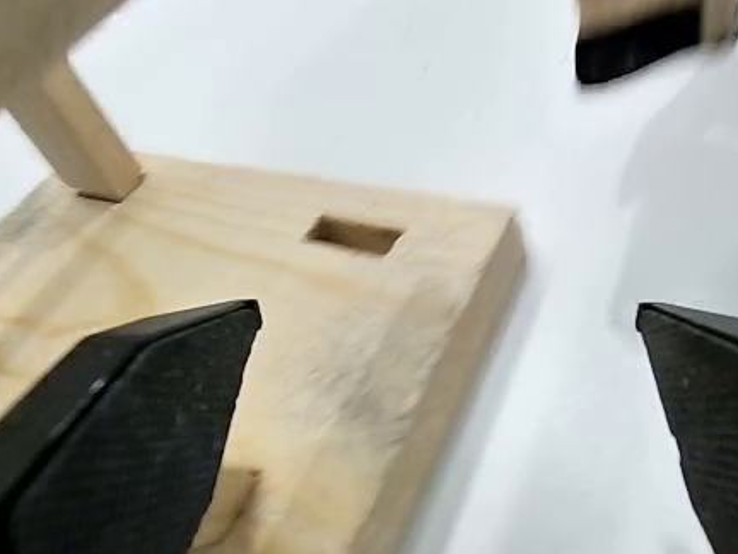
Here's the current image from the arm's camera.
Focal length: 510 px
Query: checking depth order, the point at [77, 173] or the point at [316, 493] nearer the camera?
Result: the point at [316, 493]
Query: checking depth order, the point at [135, 166] or the point at [614, 529] nearer the camera?
Result: the point at [614, 529]
Query: checking depth order, the point at [163, 271] or the point at [549, 440] nearer the camera?
Result: the point at [549, 440]
Query: Quick check: how far is the point at [77, 173] from the point at [614, 529]? Round it.
Result: ~25 cm
Query: Estimate depth: the point at [687, 354]. Round it.
Result: ~7 cm
Query: How far off is the point at [549, 440] from the point at [687, 354]? Round it.
Result: ~6 cm
